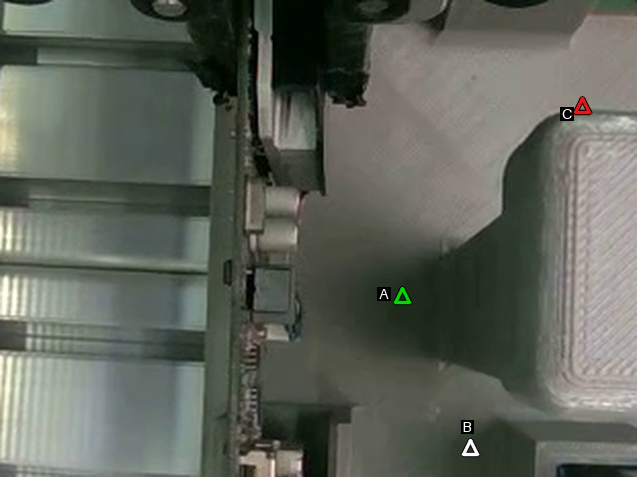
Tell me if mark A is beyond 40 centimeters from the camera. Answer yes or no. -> No.
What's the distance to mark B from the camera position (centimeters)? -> 20.7
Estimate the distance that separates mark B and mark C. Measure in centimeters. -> 9.5
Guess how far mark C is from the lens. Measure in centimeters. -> 21.7
